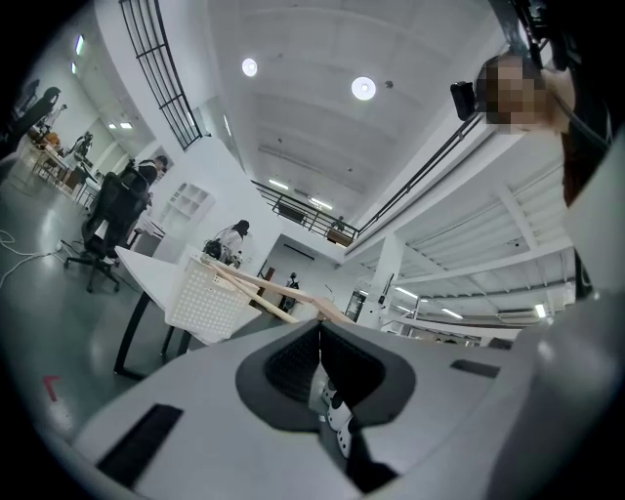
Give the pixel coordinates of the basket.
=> (207, 294)
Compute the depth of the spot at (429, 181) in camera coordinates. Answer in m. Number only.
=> 1.42
